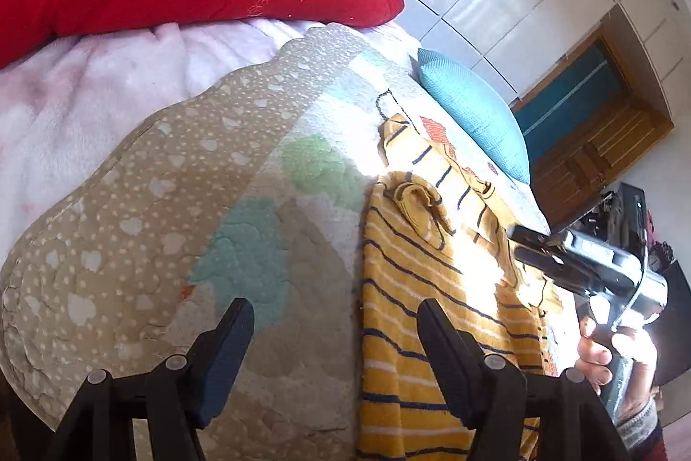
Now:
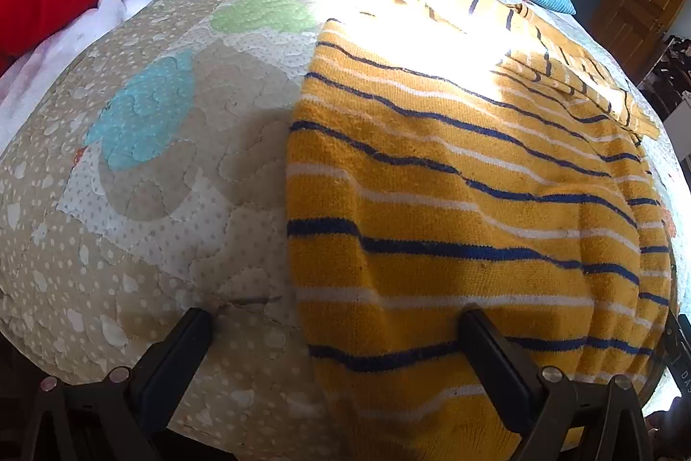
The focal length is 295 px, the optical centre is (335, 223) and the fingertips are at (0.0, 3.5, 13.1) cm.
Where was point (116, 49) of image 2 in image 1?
[194, 145]
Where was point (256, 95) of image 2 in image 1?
[328, 283]
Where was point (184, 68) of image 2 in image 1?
[271, 228]
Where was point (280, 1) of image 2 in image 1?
[331, 154]
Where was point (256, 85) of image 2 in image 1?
[327, 271]
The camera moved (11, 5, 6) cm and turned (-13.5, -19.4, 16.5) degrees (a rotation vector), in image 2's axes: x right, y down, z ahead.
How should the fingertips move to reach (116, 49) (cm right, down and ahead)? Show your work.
Match in image 1: (194, 145)
Lens distortion: too large to triangulate
Depth by eye ≈ 14.8 cm
Right of the camera ≈ -16.7 cm
Down from the camera ≈ -13.2 cm
Offset = (right, down, depth) - fingertips = (-16.7, -13.2, 14.8) - (0.0, 3.5, 13.1) = (-16.7, -16.7, 1.7) cm
Between the fingers? no
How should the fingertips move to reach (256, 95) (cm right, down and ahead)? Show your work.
Match in image 1: (328, 283)
Lens distortion: large, but it mostly cancels out here
With the camera's turn undone = (328, 283) rotated by (13.5, 19.4, -16.5) degrees = (437, 199)
Parallax in x = 437 - 256 = 181 px
Pixels from centre = 437 - 335 = 102 px
Depth = (focal length * move right - pixels from centre * move ahead) / parallax = (295 * 11 - 102 * 6) / 181 = (3245 - 612) / 181 = 2633 / 181 = 14.5 cm
Right of the camera ≈ -4.3 cm
Down from the camera ≈ -6.9 cm
Offset = (right, down, depth) - fingertips = (-4.3, -6.9, 14.5) - (0.0, 3.5, 13.1) = (-4.3, -10.4, 1.4) cm
Between the fingers? no
